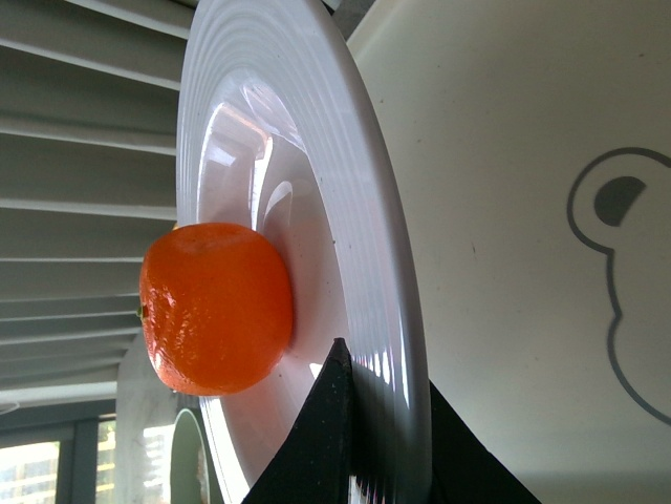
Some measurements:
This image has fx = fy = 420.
Input: To grasp the round bright orange mandarin at (215, 289), what opening width is needed in centimetres? Answer in a sentence.
Output: Width-wise, the round bright orange mandarin at (215, 289) comes in at 5.5 centimeters.
